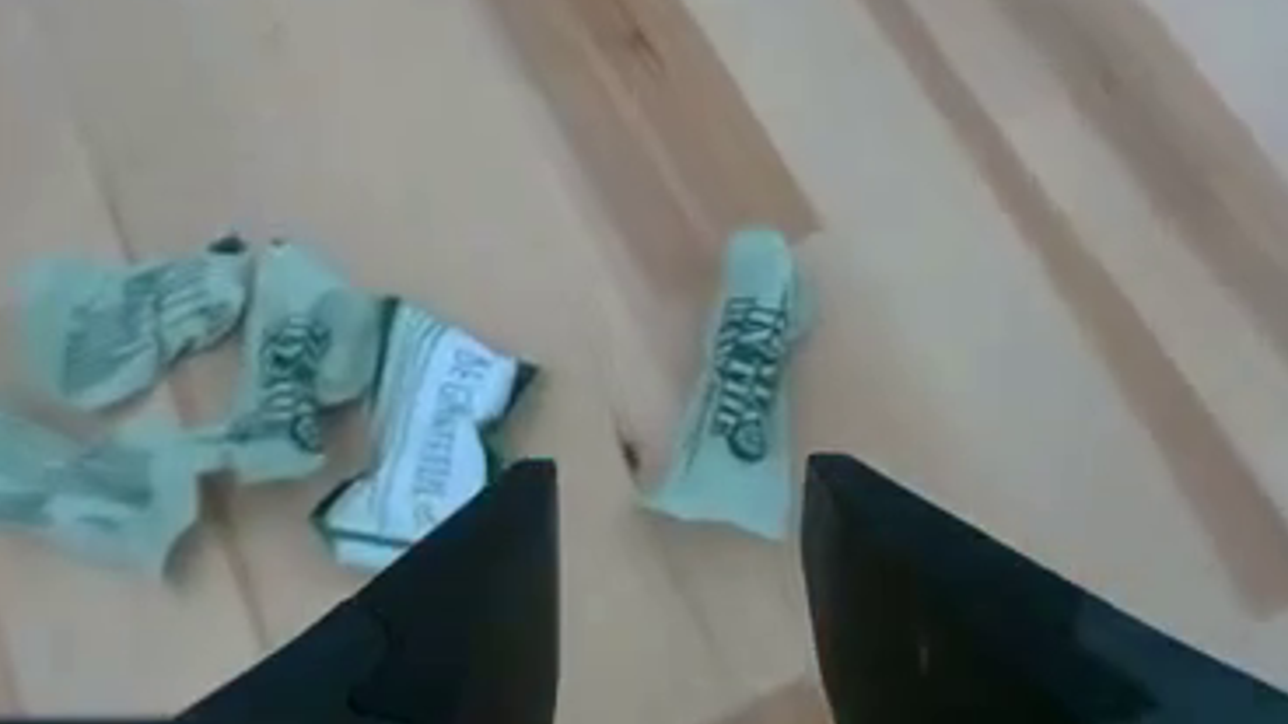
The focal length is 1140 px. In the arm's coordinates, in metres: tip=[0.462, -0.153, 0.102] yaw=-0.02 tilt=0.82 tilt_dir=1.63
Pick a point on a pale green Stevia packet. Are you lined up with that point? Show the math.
Pale green Stevia packet: pixel (453, 386)
Where the gripper would land if it went straight down: (697, 682)
Gap right in the picture ≈ -0.043 m
Gap up in the picture ≈ 0.051 m
Picture right, in the arm's axes = (cos(yaw), sin(yaw)) = (cos(-0.02), sin(-0.02)) = (1.000, -0.020)
Picture up, in the arm's axes = (-sin(yaw), cos(yaw)) = (0.020, 1.000)
Move = gap right × picture right + gap up × picture up = -0.043 × (1.000, -0.020) + 0.051 × (0.020, 1.000) = (-0.042, 0.052) m
Target = tip + move = (0.462, -0.153) + (-0.042, 0.052) = (0.420, -0.101) m
Distance to move = √((-0.042)² + 0.052²) = 0.067 m
Lined up (within 0.02 m)? 0.067 ≥ 0.02, so no
